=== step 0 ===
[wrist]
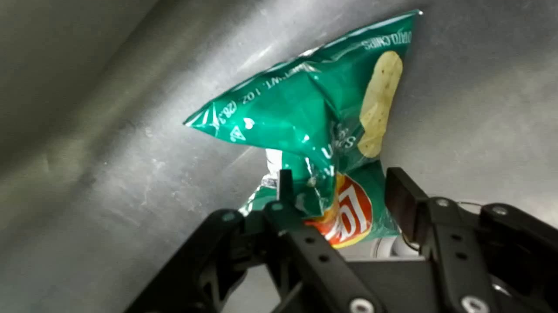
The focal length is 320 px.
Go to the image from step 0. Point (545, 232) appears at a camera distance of four inches.
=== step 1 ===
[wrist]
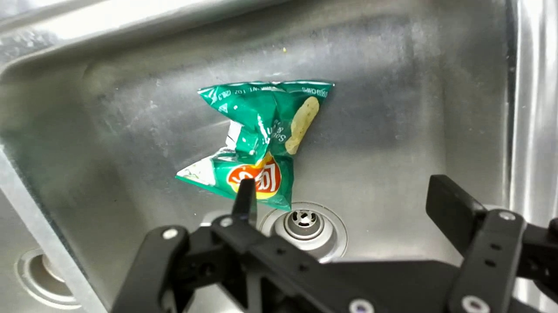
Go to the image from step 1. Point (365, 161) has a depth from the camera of fourteen inches.
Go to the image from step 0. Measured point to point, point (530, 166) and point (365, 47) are six inches apart.
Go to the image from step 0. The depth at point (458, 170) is nine inches.
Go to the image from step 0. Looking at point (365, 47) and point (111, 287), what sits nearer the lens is point (365, 47).
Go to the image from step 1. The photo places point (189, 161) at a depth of fifteen inches.
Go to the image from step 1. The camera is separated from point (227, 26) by twelve inches.
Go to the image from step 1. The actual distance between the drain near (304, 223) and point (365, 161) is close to five inches.
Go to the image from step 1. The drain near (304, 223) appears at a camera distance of seventeen inches.
